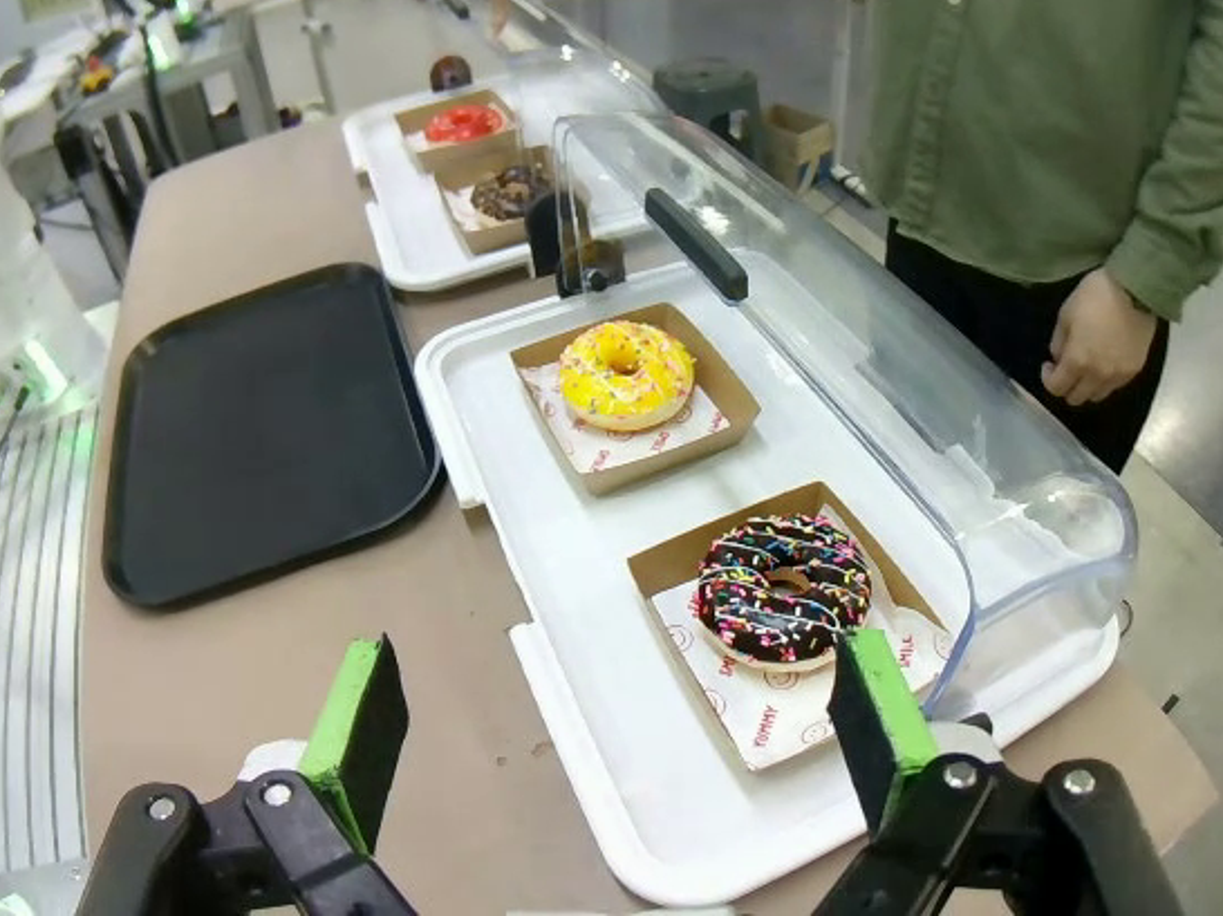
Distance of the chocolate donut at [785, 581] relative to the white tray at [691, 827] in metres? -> Close to 0.14 m.
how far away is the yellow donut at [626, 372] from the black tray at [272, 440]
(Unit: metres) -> The distance is about 0.28 m.
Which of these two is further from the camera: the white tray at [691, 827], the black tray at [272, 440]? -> Probably the black tray.
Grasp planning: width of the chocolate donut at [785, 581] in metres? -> roughly 0.09 m
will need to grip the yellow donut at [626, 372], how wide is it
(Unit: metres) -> 0.09 m
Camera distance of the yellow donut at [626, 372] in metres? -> Roughly 0.57 m from the viewpoint.
